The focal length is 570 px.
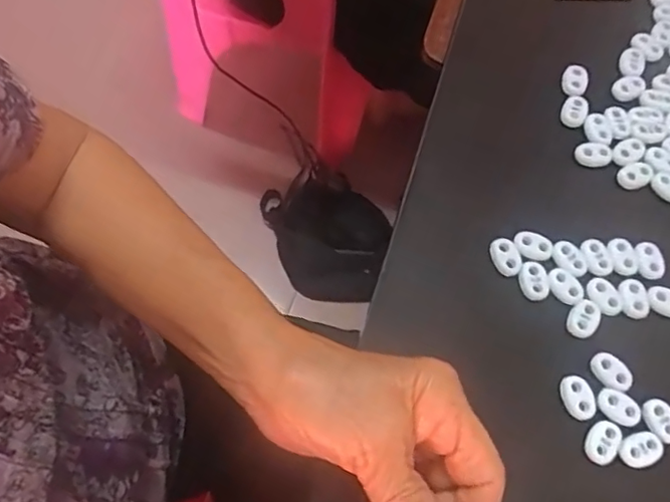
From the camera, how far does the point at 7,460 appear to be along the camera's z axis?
0.26 m

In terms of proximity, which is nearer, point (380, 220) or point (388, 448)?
point (388, 448)

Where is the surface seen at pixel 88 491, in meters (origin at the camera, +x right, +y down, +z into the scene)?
(-0.143, 0.139, 0.324)

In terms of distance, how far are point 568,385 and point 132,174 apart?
274 millimetres

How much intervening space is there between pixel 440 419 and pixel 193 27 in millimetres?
960

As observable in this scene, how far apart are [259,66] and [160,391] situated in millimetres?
743

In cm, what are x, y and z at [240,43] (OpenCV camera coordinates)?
(-16.6, -36.3, 99.2)

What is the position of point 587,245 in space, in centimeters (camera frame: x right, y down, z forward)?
(14.7, -0.3, 34.2)

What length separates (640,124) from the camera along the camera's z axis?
37.7cm

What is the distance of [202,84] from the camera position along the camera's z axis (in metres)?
1.13

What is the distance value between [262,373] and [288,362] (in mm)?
13

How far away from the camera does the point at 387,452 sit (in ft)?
0.74

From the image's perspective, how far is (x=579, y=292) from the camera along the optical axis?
33.1 centimetres

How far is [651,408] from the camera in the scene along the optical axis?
31.3 centimetres

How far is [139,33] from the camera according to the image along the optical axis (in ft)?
7.18

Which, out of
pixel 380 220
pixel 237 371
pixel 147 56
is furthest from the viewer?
pixel 147 56

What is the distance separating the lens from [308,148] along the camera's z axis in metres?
1.14

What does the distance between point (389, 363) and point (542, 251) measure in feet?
0.48

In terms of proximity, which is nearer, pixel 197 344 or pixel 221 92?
pixel 197 344

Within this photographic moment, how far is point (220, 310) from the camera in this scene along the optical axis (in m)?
0.27

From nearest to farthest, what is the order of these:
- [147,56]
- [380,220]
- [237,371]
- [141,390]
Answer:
[237,371]
[141,390]
[380,220]
[147,56]

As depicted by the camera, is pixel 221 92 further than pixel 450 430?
Yes
